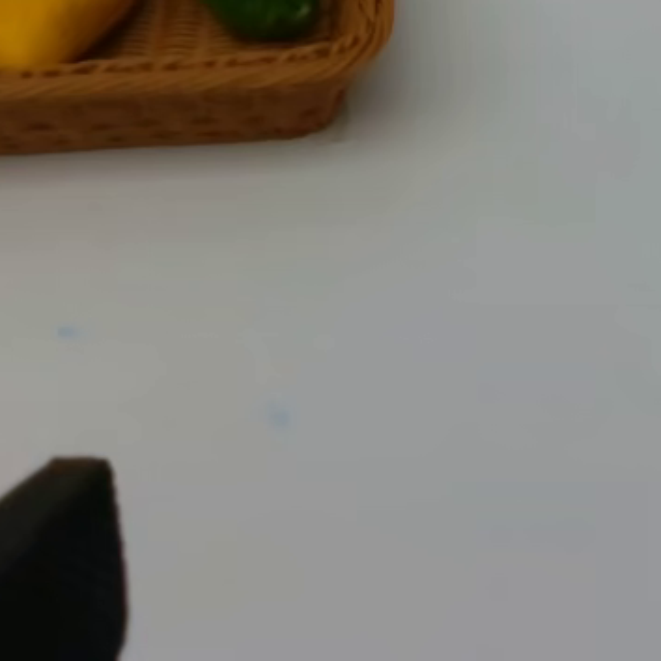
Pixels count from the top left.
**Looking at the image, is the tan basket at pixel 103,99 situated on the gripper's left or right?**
Left

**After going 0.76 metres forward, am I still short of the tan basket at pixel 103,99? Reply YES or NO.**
NO

